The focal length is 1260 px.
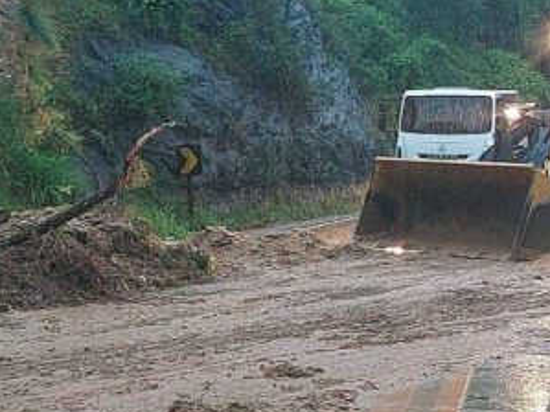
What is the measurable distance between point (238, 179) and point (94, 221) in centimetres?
1663

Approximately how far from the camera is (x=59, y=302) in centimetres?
1282

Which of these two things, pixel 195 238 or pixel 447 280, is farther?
pixel 195 238

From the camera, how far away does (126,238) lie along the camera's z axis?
15.1m

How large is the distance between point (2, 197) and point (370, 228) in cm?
633

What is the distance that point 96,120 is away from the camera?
1089 inches

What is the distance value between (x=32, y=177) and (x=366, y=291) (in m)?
10.1

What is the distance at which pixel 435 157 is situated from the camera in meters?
21.6

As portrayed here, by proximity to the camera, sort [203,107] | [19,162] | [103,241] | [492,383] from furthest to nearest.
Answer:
[203,107]
[19,162]
[103,241]
[492,383]

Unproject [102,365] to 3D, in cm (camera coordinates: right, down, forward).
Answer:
(-132, 122, 954)

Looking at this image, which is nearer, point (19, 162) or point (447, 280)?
point (447, 280)

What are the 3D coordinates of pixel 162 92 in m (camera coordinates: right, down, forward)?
(-2.55, -2.56, 28.77)

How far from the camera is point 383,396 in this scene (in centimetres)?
870

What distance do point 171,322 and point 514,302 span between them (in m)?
4.03

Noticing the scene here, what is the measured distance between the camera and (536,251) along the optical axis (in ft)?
60.4

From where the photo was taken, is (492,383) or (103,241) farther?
(103,241)

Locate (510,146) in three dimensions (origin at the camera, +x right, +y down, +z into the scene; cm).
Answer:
(382, -96, 2094)

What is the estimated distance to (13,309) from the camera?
12.2 meters

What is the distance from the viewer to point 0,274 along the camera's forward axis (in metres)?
12.6

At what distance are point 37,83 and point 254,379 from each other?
19185mm

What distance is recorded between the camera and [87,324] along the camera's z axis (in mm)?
11613

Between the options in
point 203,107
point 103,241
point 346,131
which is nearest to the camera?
point 103,241

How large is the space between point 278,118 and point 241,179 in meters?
2.72
